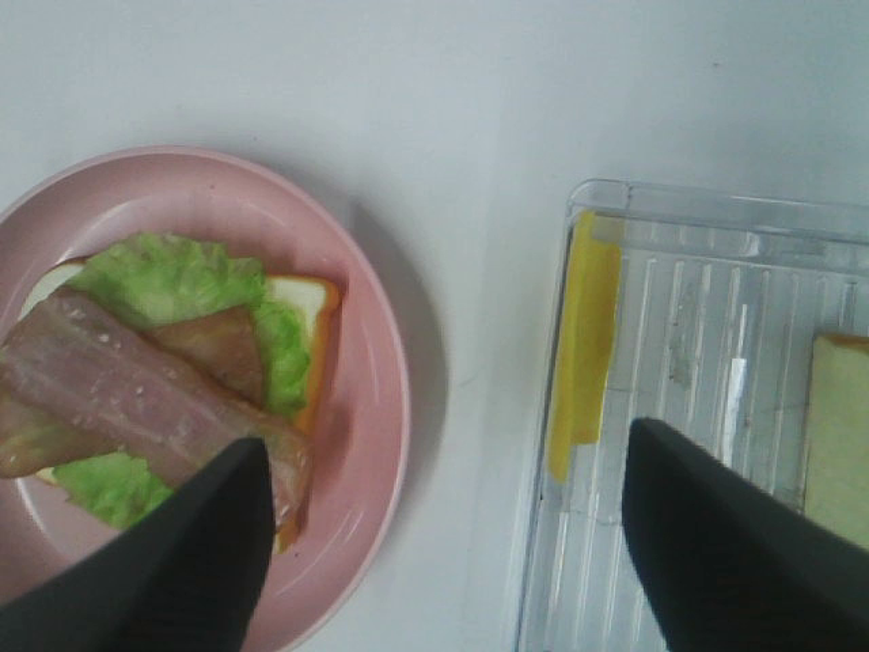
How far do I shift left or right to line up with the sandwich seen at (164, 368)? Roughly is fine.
left: 0.10 m
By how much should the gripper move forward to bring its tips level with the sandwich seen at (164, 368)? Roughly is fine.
~0.14 m
